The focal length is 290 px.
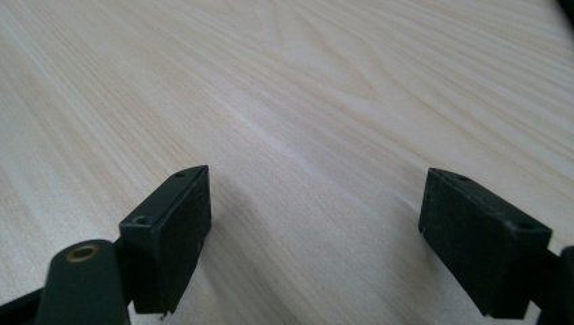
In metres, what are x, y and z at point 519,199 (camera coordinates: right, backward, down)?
(0.089, -0.111, 0.014)

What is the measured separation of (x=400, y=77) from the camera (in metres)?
0.14

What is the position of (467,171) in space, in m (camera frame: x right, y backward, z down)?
(0.073, -0.117, 0.003)

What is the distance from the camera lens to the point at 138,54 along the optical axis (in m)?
0.15

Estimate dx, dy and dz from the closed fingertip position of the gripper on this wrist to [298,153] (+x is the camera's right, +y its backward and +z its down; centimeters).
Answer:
(-0.4, -0.9, -1.2)

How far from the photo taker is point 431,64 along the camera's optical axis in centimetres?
14.6

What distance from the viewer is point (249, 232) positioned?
10.6 cm

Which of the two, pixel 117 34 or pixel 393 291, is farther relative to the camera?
pixel 117 34

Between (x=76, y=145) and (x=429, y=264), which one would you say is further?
(x=76, y=145)

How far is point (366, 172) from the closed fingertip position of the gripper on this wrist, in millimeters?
24

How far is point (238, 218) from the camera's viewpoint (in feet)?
0.35

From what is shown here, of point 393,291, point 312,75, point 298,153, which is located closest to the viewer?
point 393,291

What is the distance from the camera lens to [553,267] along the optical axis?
0.06 m

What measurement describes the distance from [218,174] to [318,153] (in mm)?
41

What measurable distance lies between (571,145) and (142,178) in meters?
0.18

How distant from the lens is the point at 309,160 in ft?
0.39

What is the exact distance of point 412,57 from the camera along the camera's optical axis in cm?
14.8

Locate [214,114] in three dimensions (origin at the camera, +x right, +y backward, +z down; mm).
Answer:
(-32, -131, -22)

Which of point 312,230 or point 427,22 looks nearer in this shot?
point 312,230

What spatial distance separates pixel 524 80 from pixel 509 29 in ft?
0.12

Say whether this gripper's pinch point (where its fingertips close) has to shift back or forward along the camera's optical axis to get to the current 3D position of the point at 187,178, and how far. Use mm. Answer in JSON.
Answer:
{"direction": "back", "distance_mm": 30}

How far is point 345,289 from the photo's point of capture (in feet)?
0.32

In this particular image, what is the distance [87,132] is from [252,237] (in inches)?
3.45

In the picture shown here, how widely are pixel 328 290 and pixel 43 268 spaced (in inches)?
3.81

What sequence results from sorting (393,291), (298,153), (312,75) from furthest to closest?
(312,75) > (298,153) > (393,291)

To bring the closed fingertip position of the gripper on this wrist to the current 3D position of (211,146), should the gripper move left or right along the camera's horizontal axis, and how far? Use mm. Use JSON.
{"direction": "left", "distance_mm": 40}
